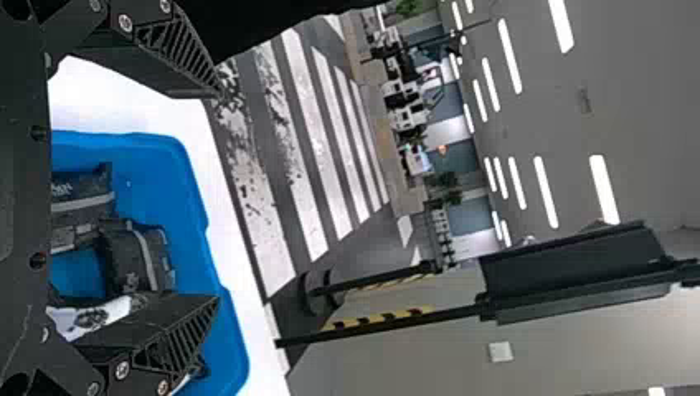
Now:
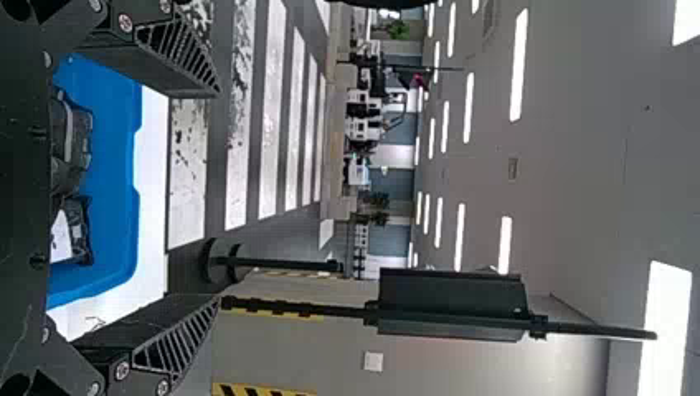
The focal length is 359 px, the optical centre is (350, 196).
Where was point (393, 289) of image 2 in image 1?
[501, 276]
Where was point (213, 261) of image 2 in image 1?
[311, 294]
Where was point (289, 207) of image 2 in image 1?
[363, 217]
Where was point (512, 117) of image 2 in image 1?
[564, 48]
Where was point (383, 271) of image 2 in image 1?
[482, 259]
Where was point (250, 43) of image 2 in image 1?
[277, 79]
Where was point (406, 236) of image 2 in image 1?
[487, 207]
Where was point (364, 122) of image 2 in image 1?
[406, 110]
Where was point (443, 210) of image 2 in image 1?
[518, 169]
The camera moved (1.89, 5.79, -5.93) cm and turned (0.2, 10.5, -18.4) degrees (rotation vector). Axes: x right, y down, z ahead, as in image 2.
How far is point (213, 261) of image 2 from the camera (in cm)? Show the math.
Same point in image 1: (311, 294)
Lens distortion: small
Corrected for the turn = (311, 294) rotated by (-0.2, -10.5, 18.4) degrees = (212, 271)
Disparity in y = 271 - 261 = 10 px
Pixels from centre = 271 - 196 = 75 px
Depth = (focal length × move down - pixels from centre × move ahead) / disparity = (359 × 5.79 - 75 × (-5.93)) / 10 = (2078.61 - (-444.75)) / 10 = 2523.36 / 10 = 252.3 cm
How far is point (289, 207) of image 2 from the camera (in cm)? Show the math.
Same point in image 1: (363, 217)
Lens distortion: small
Corrected for the turn = (363, 217) rotated by (-0.2, -10.5, 18.4) degrees = (290, 211)
Disparity in y = 211 - 207 = 4 px, too small to triangulate
Depth by eye ≈ 456.6 cm
